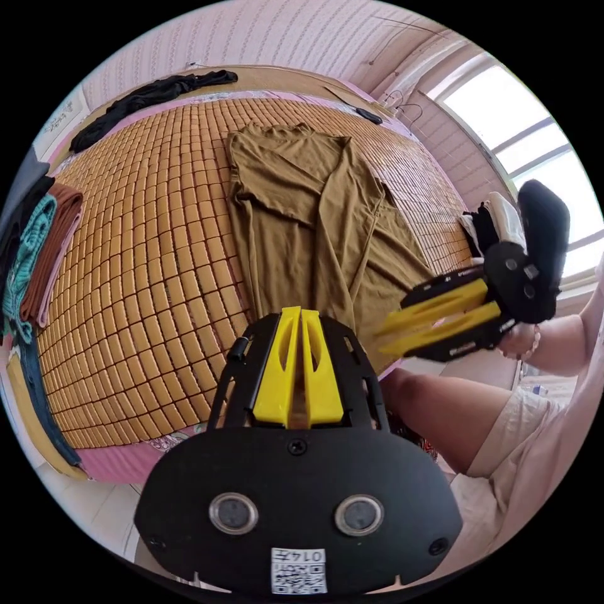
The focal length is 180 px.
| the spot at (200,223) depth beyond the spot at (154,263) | 37 mm |
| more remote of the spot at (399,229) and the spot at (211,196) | the spot at (399,229) |
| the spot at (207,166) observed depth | 292 mm |
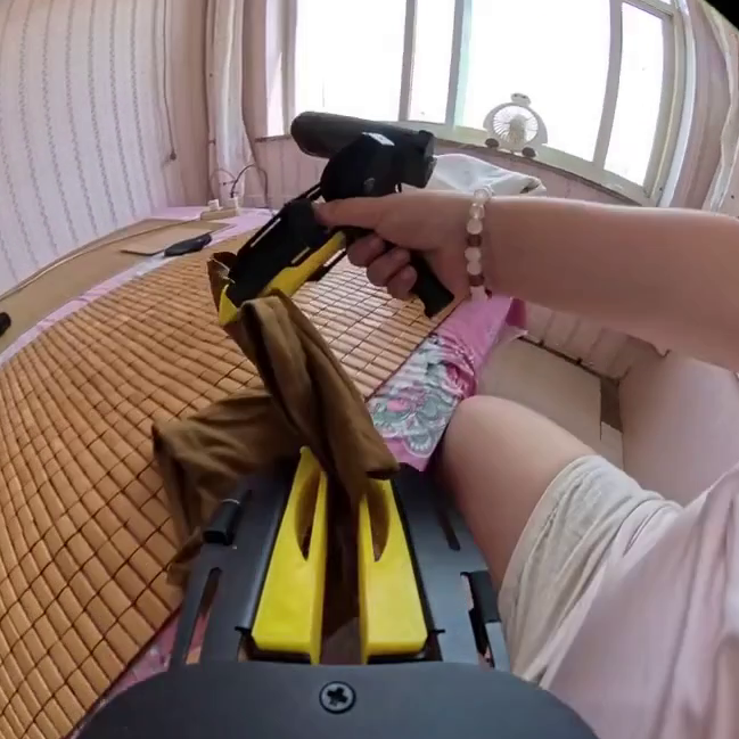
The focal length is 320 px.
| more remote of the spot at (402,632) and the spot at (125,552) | the spot at (125,552) |
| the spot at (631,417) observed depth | 1426 mm |
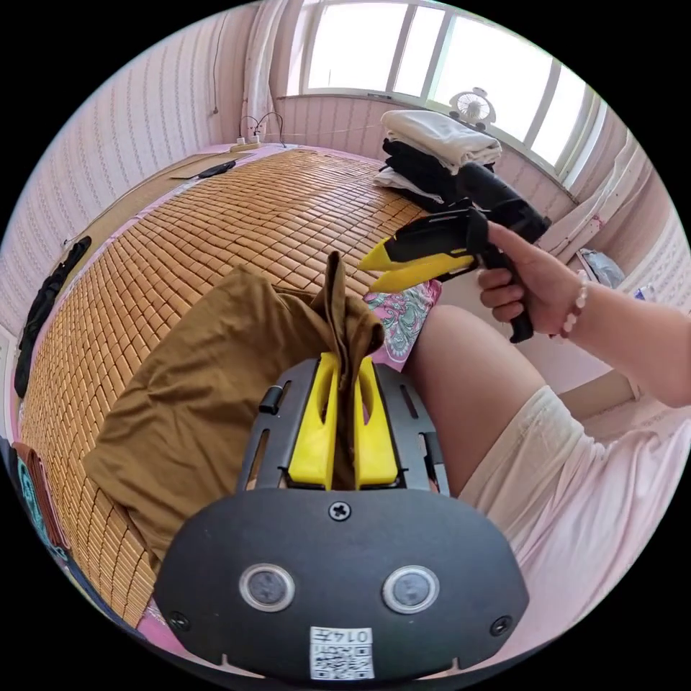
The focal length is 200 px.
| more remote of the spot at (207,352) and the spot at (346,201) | the spot at (346,201) |
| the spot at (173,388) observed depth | 234 mm |
